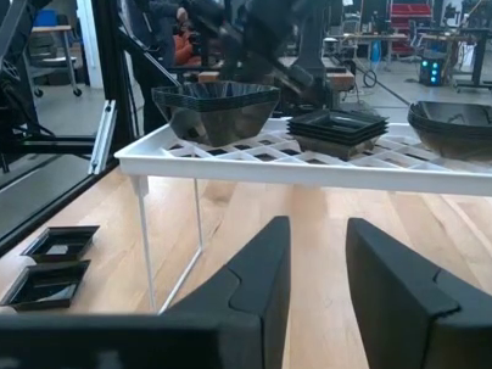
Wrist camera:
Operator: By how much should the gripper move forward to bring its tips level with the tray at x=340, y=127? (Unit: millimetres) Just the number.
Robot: 235
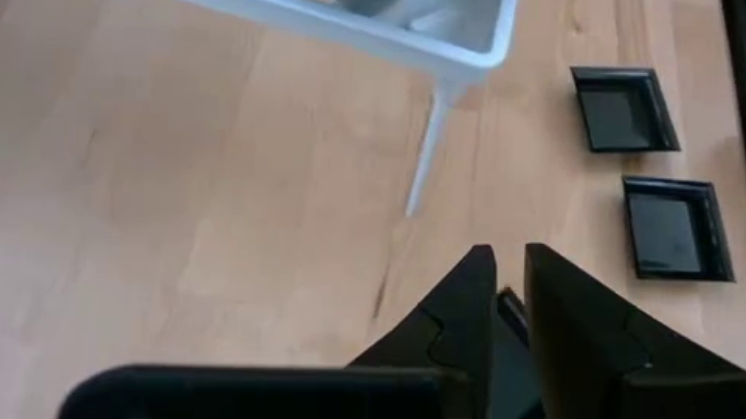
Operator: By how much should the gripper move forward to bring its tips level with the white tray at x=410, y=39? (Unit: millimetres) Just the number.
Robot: 48
